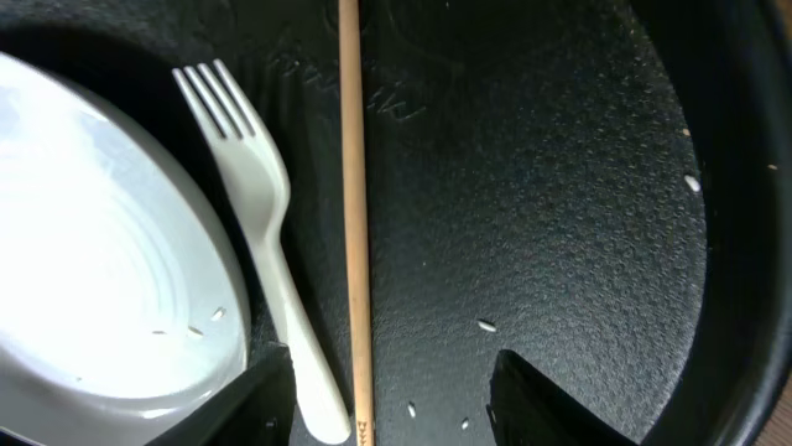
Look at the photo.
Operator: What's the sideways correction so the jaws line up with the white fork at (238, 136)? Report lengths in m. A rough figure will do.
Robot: About 0.05 m to the left, I think.
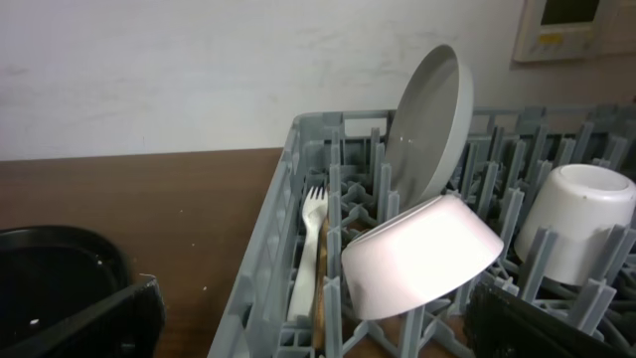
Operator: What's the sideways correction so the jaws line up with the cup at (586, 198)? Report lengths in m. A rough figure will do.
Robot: About 0.21 m to the right, I think.
